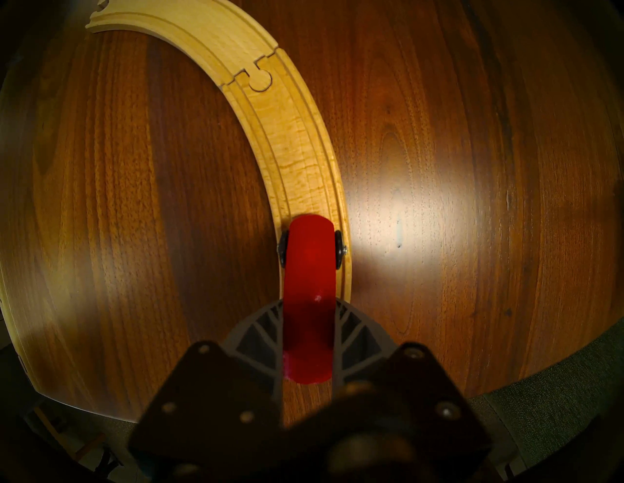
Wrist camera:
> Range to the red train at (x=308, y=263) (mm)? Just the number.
106
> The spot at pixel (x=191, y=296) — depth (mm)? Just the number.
146
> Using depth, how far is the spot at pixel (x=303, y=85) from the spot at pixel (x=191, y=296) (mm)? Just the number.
140
